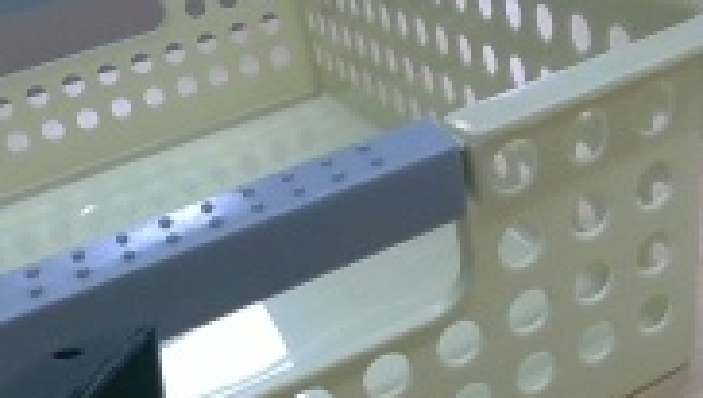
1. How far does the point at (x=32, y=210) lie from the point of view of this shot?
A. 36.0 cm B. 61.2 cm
A. 36.0 cm
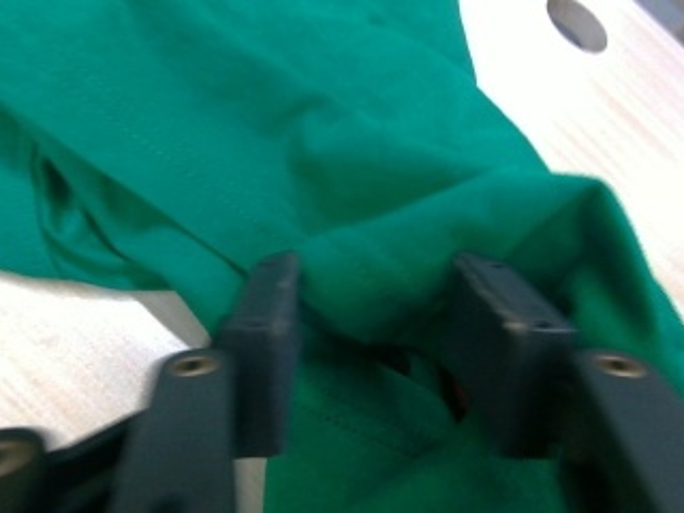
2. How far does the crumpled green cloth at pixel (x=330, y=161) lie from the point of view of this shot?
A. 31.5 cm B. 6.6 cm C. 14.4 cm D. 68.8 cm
C. 14.4 cm
